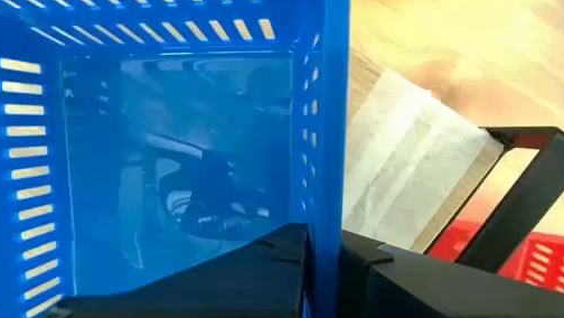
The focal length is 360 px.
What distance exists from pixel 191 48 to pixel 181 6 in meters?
0.043

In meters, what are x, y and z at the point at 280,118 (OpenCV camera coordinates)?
(-0.001, -0.023, 0.205)

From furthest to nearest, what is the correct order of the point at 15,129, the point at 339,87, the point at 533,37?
the point at 533,37 → the point at 15,129 → the point at 339,87

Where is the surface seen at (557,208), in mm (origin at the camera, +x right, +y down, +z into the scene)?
(200, 36, 263)

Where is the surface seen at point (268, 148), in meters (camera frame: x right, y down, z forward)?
(-0.008, -0.006, 0.208)

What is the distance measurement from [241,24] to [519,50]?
0.674ft

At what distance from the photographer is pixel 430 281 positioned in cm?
5.3

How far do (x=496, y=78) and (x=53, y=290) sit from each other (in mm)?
326

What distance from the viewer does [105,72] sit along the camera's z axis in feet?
0.704

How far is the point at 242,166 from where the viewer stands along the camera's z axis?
0.211 m

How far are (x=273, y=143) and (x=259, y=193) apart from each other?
0.099ft

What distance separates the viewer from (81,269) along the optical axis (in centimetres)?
23.0

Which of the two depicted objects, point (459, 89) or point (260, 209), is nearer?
point (260, 209)

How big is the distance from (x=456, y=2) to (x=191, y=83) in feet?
0.633

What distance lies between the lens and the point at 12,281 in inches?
7.48

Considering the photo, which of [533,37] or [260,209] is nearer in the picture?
[260,209]

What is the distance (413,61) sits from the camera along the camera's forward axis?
10.47 inches

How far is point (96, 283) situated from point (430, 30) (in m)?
0.287

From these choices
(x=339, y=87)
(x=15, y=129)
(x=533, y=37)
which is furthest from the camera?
(x=533, y=37)

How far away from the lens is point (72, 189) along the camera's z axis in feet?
0.742

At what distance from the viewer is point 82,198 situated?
0.226 meters

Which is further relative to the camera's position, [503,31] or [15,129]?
[503,31]

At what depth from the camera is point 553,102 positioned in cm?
25.9
